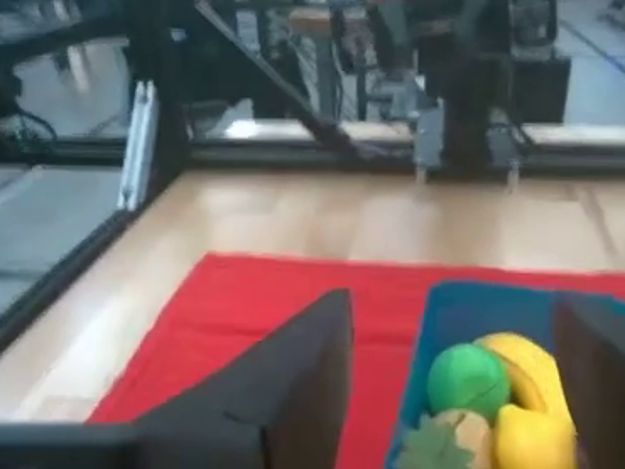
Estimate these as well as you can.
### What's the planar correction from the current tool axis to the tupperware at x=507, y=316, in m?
Right by 0.062 m and down by 0.117 m

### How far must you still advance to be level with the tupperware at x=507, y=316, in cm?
~21.7 cm

